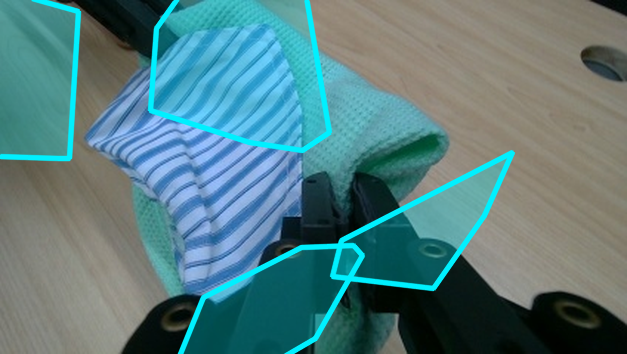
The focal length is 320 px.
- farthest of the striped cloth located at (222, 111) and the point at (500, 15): point at (500, 15)
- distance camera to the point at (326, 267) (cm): 7.6
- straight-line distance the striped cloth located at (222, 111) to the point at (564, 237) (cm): 22.9
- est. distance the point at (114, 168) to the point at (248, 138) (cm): 15.1
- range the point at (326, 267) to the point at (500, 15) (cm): 37.2
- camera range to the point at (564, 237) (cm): 21.1
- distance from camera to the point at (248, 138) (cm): 13.5
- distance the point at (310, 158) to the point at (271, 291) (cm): 6.7
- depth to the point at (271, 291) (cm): 5.9
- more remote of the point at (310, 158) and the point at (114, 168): point at (114, 168)
